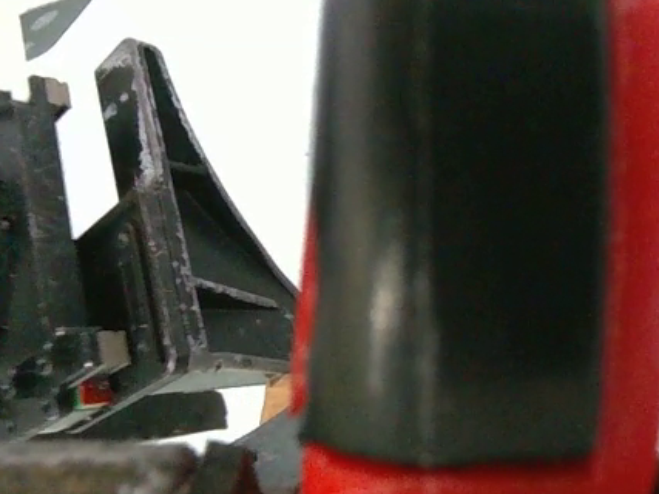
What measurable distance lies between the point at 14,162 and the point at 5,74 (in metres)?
0.050

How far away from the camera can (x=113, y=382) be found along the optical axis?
0.594 ft

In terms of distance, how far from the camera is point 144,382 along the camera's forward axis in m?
0.172

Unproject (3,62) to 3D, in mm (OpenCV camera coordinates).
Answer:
(-98, -56, 223)

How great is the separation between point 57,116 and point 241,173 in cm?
19.9

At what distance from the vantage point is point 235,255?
215 mm

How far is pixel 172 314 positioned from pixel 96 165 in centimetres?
29.4

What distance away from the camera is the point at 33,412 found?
183 millimetres

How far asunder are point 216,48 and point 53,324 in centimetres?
32.5

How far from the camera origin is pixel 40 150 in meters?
0.192

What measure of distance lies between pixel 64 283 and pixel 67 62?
1.200 feet

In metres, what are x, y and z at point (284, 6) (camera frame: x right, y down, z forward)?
(-0.028, -0.161, 0.460)

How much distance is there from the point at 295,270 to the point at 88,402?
0.619 ft

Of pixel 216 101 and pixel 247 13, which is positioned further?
pixel 247 13

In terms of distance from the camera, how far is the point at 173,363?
0.166m

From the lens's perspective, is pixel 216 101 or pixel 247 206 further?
pixel 216 101

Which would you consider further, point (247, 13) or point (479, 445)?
point (247, 13)

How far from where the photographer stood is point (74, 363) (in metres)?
0.171

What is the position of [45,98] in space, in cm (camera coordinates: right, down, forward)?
(-7.7, -4.1, 20.0)

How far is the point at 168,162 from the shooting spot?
19.0 centimetres

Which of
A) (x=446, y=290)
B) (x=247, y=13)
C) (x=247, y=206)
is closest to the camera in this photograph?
(x=446, y=290)

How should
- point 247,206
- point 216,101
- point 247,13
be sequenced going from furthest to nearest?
1. point 247,13
2. point 216,101
3. point 247,206

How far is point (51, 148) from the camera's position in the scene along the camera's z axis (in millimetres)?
194
